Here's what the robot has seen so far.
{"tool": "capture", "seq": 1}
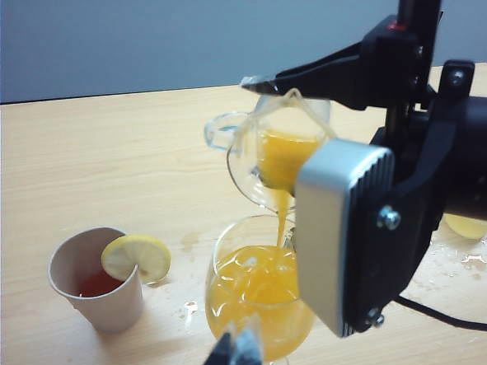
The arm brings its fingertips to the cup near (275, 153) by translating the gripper 0 in right, 0 in up and 5 in forward.
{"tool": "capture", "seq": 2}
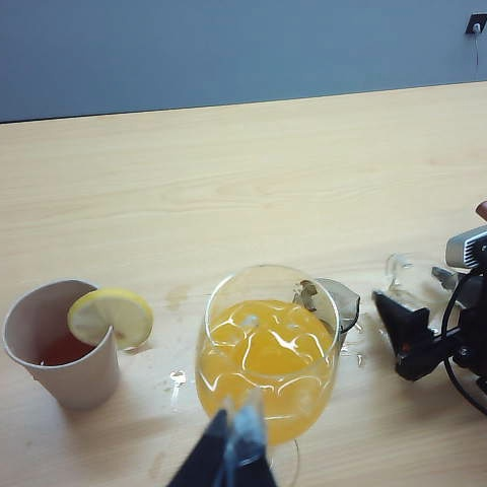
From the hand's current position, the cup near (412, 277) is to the right.
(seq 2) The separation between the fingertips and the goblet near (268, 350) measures 6 in.
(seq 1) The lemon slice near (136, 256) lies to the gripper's left.
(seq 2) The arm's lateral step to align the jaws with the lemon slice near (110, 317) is 4 in left.
